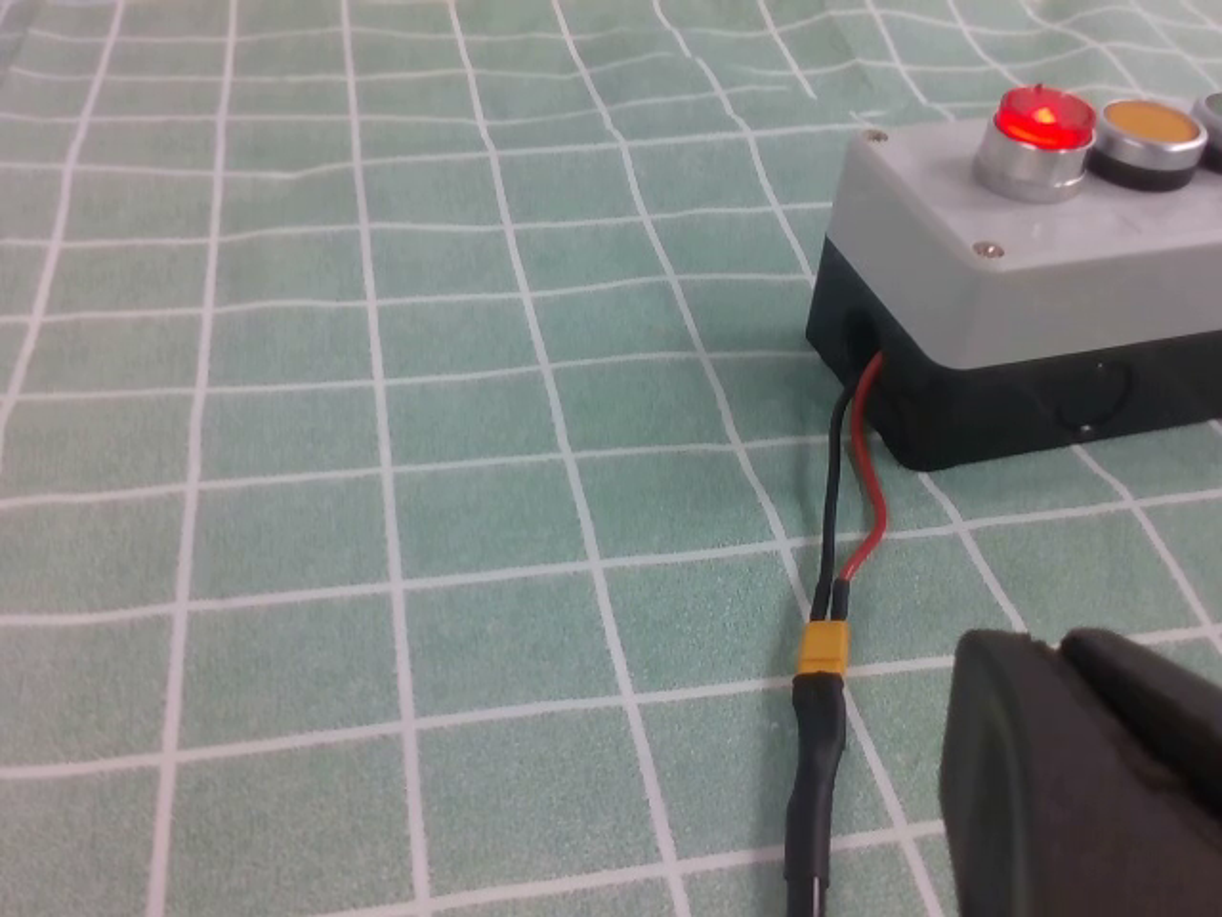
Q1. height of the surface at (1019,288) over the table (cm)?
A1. about 5.7 cm

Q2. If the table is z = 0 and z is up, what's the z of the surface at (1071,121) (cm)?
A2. about 8.2 cm

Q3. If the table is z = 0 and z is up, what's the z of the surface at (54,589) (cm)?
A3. about 0.0 cm

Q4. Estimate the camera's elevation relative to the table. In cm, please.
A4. about 21.1 cm

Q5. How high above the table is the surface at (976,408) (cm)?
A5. about 2.1 cm

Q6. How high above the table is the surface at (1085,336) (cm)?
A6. about 4.0 cm

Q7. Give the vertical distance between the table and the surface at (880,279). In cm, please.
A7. about 4.0 cm

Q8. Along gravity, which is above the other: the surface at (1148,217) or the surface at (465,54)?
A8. the surface at (1148,217)

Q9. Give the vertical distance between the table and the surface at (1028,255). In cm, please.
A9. about 6.3 cm

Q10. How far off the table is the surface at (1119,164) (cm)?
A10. about 7.0 cm

